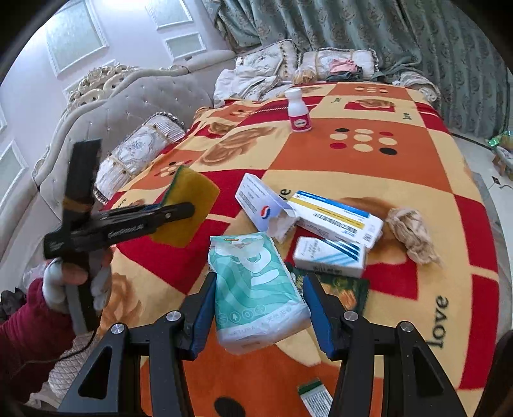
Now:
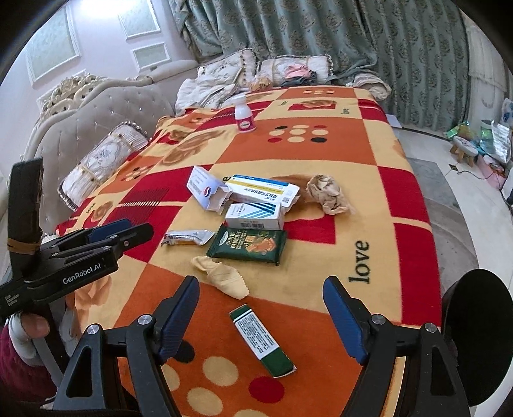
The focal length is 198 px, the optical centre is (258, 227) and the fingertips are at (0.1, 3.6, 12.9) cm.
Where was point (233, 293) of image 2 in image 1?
[303, 359]
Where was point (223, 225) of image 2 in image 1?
[287, 263]
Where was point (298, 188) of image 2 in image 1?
[381, 221]
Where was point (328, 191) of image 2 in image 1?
[420, 234]
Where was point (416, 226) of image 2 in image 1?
[489, 278]
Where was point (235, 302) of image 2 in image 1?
[304, 371]
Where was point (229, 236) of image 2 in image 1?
[296, 281]
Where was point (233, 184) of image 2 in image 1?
[299, 205]
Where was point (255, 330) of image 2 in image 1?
[325, 408]
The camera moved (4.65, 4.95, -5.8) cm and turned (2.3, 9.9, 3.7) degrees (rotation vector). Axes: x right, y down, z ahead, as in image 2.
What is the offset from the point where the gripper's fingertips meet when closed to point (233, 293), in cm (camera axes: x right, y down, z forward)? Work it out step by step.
In image 1: (303, 359)
Lens distortion: too large to triangulate
Depth by eye: about 20.1 cm
Right of the camera: about -2.6 cm
Down from the camera: about 6.9 cm
Offset = (right, down, depth) - fingertips = (-2.6, 6.9, 20.1) - (0.1, 3.6, 12.9) = (-2.7, 3.3, 7.2) cm
Between the fingers? no
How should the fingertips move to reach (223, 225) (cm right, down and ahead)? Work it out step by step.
In image 1: (287, 263)
Lens distortion: small
Without the rotation = (287, 263) rotated by (-2.3, -9.9, -3.7) degrees = (255, 270)
Parallax in y = 270 - 225 = 45 px
Pixels from centre = 270 - 227 = 43 px
Depth = (focal length * move down - pixels from centre * move ahead) / parallax = (198 * 4.95 - 43 * (-5.8)) / 45 = (980.1 - (-249.4)) / 45 = 1229.5 / 45 = 27.3 cm
Right of the camera = (x - centre x) * depth / focal length = (223 - 258) * 27.3 / 198 = -4.8 cm
Down from the camera = (y - centre y) * depth / focal length = (225 - 227) * 27.3 / 198 = -0.3 cm
Offset = (right, down, depth) - fingertips = (-4.8, -0.3, 27.3) - (0.1, 3.6, 12.9) = (-4.9, -3.9, 14.4) cm
Between the fingers? no
